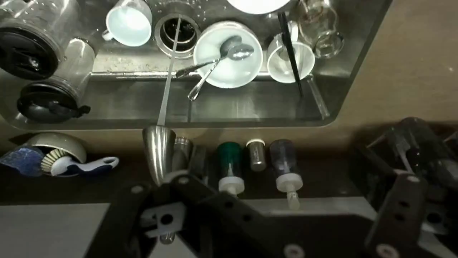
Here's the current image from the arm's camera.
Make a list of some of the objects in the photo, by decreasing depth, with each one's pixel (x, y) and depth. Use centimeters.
white bowl: [229, 73]; 65.7 cm
small metal canister: [256, 147]; 63.8 cm
white mug: [279, 67]; 62.9 cm
small metal canister: [183, 146]; 61.1 cm
metal spoon: [241, 54]; 60.2 cm
metal spoon: [233, 41]; 60.1 cm
metal spoon: [240, 52]; 59.9 cm
white bowl: [68, 144]; 59.6 cm
dish brush: [47, 162]; 58.7 cm
blue sponge: [27, 160]; 56.7 cm
white mug: [129, 22]; 53.5 cm
black utensil: [285, 35]; 52.5 cm
clear glass cup: [317, 21]; 50.8 cm

